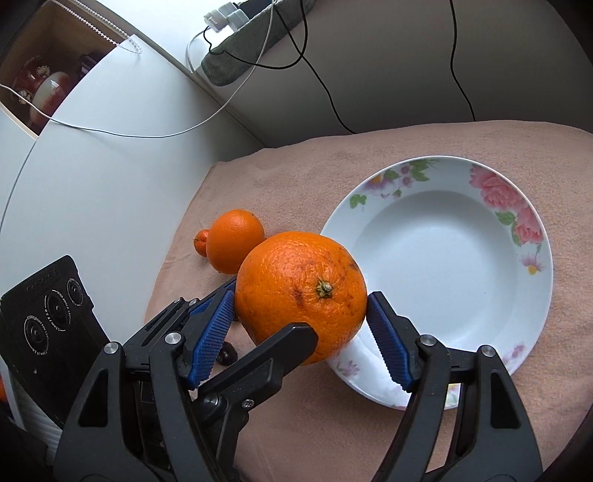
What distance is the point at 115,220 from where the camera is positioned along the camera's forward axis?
0.328 m

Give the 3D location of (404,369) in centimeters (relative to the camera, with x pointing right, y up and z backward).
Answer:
(3.7, -4.8, -6.3)

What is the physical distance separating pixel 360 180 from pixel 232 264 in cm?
16.4

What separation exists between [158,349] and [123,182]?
41.4cm

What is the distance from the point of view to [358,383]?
118 mm

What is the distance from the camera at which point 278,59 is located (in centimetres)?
31.4

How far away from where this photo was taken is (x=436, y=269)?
0.145m

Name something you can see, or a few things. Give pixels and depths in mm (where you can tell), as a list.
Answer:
- big orange [301,292]: 95 mm
- cloth [296,178]: 284 mm
- floral plate [526,230]

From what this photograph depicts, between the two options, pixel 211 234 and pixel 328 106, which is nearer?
pixel 211 234

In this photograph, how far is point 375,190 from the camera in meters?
0.179

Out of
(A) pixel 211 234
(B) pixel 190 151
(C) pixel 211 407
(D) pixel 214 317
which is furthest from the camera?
(B) pixel 190 151

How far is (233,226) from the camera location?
0.781ft

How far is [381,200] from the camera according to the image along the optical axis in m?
0.178

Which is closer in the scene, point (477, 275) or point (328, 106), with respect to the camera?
point (477, 275)

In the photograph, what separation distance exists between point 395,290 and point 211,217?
326mm

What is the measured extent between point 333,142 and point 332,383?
0.878 ft

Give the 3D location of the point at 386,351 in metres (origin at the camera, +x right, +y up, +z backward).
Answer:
(0.038, -0.050, -0.083)

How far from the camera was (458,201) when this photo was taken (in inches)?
5.59
